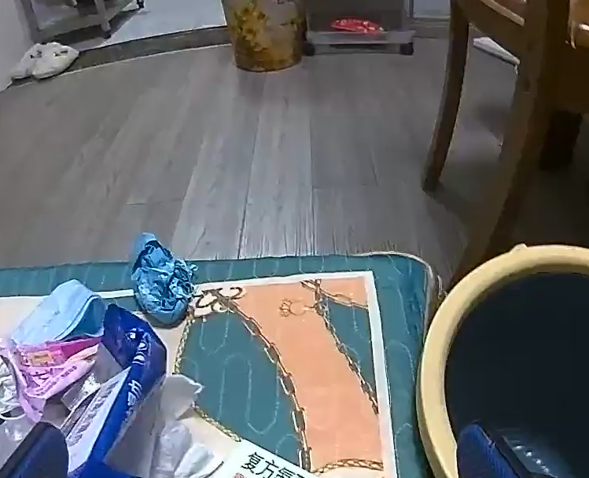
Prompt: Give me the depth of the spot at x=108, y=410. I need it in centimeters. No need to be exact.
Response: 19

Prompt: the camera and the spot at x=232, y=73 less than 80 centimeters apart? Answer yes or no.
Response: No.

Prompt: Range to the spot at x=428, y=176, in centimeters? No need to be exact.
Response: 84

Prompt: between the spot at x=100, y=87 and the spot at x=345, y=218 which is further from camera
Response: spot at x=100, y=87

Prompt: If you measured straight from the spot at x=100, y=87 to the spot at x=345, y=218 with a ruler, what would you get, in centimeters? No need to be exact.
Response: 102

